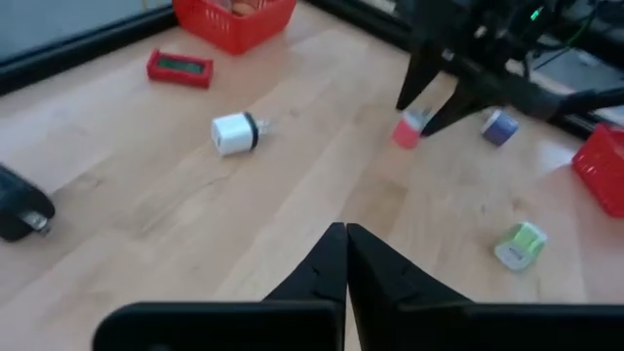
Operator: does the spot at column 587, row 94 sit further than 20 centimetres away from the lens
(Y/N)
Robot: Y
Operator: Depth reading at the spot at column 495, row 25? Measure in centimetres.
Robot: 24.8 centimetres
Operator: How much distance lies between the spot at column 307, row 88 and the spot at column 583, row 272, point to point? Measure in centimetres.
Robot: 34.7 centimetres
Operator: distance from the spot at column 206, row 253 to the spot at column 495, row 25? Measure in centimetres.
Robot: 28.4 centimetres
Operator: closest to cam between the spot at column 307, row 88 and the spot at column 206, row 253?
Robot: the spot at column 206, row 253
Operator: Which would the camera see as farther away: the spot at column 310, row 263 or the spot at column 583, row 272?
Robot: the spot at column 583, row 272
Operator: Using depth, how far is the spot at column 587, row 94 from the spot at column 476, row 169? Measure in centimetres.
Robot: 23.9 centimetres
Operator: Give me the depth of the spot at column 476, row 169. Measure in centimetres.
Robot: 36.6 centimetres
